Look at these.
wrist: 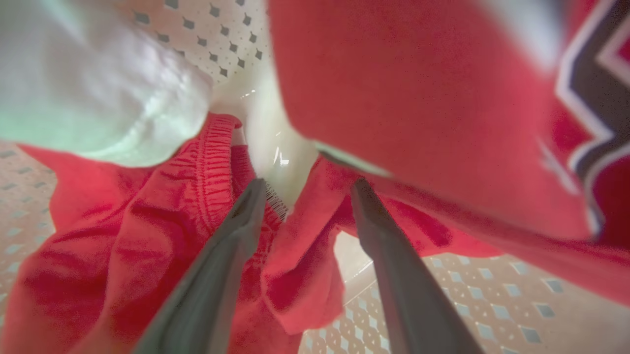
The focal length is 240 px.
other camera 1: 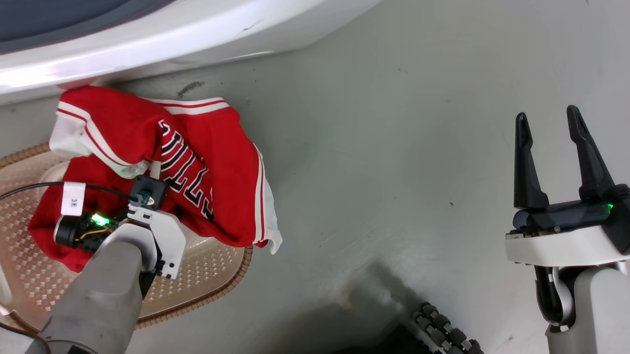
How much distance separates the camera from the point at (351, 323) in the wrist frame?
0.188m
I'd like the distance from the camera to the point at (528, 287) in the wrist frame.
0.122m
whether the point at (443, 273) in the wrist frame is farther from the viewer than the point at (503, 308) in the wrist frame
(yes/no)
Yes
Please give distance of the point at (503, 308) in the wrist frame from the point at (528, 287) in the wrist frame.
0.018m
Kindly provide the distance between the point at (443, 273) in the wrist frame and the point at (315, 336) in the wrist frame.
0.113m
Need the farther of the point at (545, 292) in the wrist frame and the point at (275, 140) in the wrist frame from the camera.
The point at (275, 140) in the wrist frame
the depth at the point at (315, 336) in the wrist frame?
0.198m
